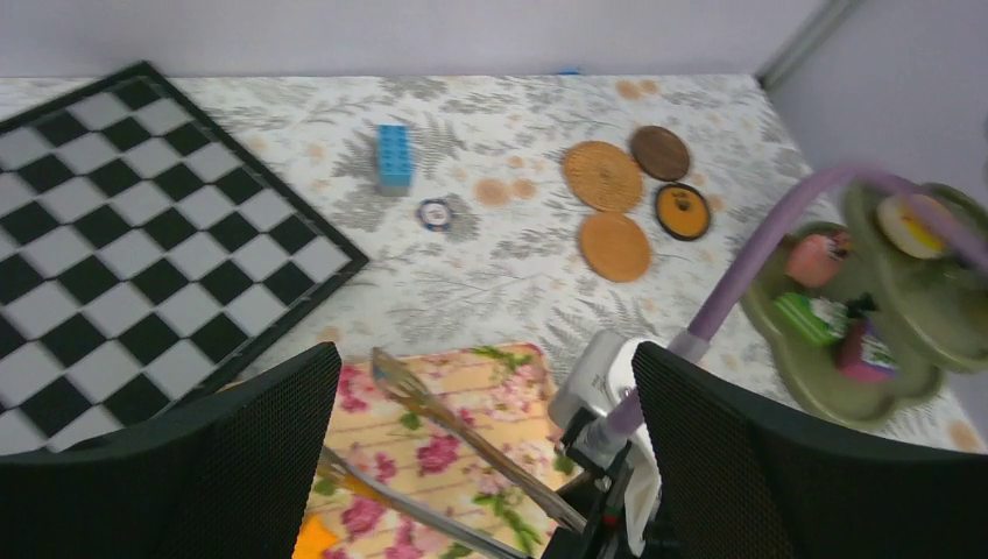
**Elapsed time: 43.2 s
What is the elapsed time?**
The elapsed time is 43.2 seconds.

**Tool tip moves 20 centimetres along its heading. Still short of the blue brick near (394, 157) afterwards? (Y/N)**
Y

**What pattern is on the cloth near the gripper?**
Pink flowers with green leaves.

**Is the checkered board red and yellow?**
No, it's black and white.

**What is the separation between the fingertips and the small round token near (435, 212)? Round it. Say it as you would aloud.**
Forty centimetres

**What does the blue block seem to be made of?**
It seems to be made of plastic.

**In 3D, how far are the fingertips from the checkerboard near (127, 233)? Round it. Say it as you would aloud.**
Forty-two centimetres

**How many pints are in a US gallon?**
There are 8 pints in a US gallon.

